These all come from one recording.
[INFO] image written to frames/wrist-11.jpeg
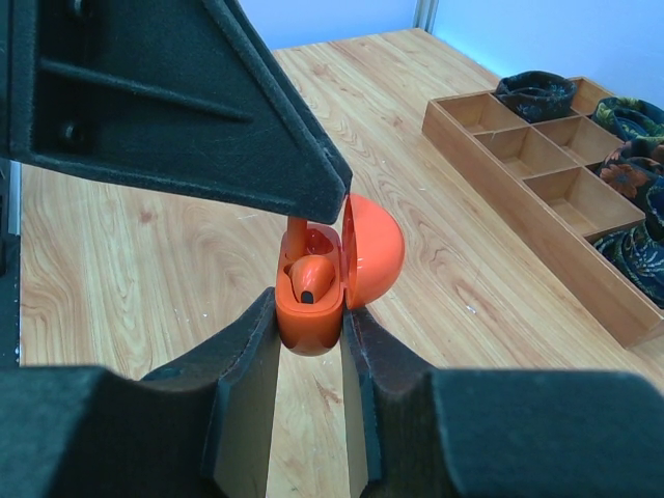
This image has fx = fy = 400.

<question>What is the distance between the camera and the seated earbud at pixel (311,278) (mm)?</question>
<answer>117</answer>
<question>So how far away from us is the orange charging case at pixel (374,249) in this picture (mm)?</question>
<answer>112</answer>
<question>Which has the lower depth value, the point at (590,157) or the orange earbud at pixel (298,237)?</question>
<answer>orange earbud at pixel (298,237)</answer>
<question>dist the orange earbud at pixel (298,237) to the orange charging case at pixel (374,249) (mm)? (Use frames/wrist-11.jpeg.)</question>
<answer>29</answer>
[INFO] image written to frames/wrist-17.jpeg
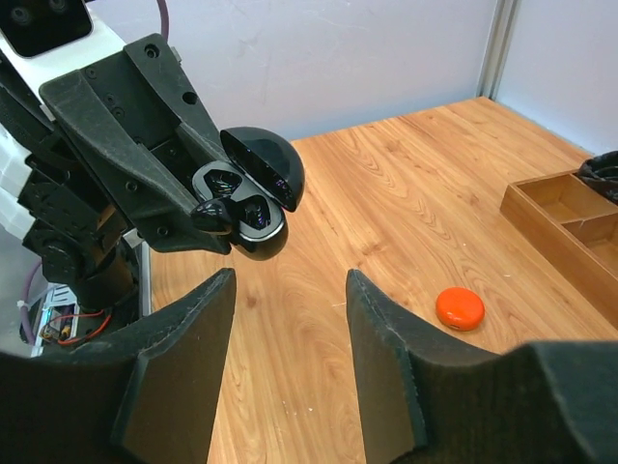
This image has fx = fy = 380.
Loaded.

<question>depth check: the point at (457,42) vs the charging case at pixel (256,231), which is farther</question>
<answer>point at (457,42)</answer>
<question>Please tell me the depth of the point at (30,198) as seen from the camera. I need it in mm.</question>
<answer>307</answer>
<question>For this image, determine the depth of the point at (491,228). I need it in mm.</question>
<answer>503</answer>
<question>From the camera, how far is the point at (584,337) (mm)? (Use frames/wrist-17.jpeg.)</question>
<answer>376</answer>
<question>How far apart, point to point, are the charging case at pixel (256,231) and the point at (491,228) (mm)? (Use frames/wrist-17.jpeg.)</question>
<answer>448</answer>
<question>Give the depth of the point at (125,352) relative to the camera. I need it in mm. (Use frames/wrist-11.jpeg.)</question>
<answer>315</answer>
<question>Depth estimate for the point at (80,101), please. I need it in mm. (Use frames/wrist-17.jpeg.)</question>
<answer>182</answer>
